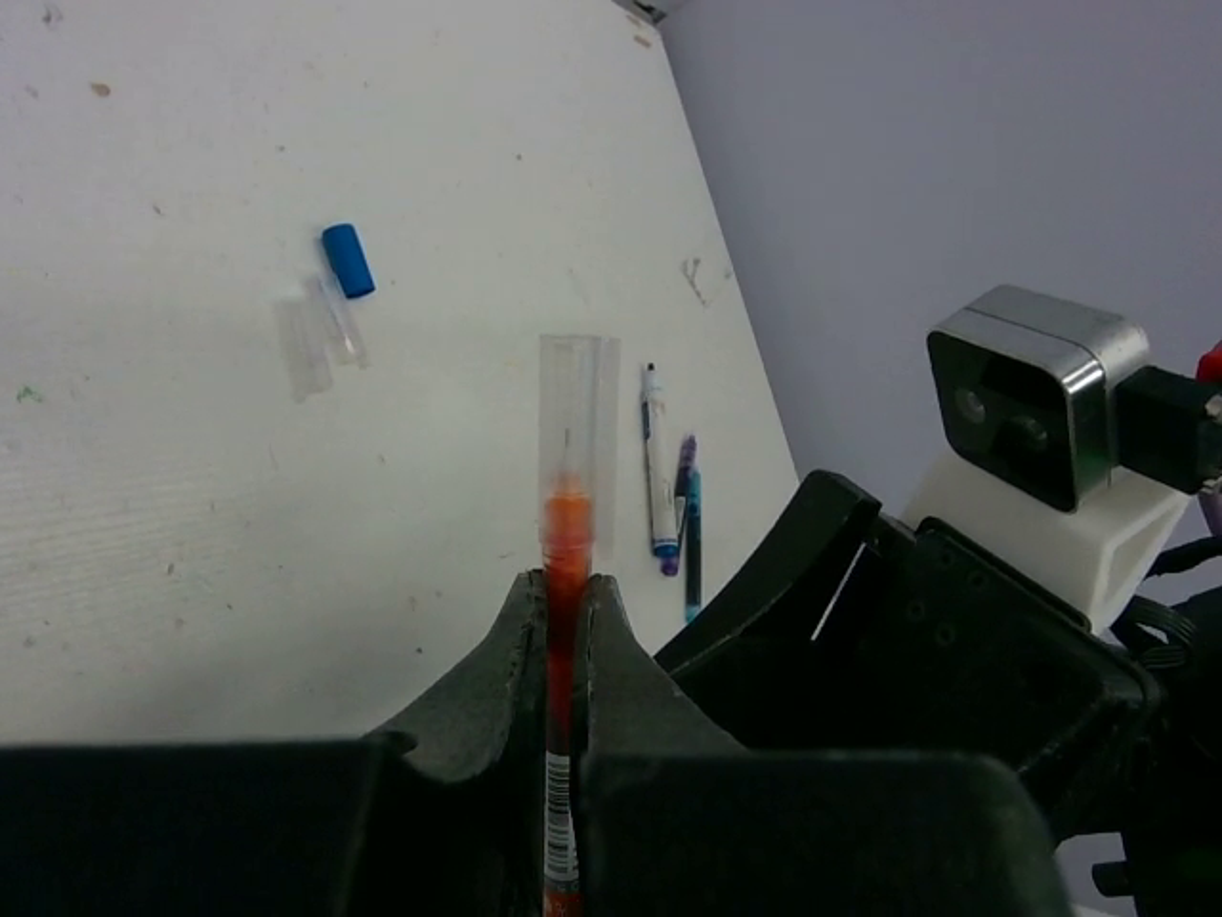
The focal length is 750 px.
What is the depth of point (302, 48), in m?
0.358
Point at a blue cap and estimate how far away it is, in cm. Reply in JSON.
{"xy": [346, 260], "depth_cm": 33.3}
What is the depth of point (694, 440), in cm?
55.1
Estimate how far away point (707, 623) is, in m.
0.195
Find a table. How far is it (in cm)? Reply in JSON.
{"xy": [172, 516], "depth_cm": 25.8}
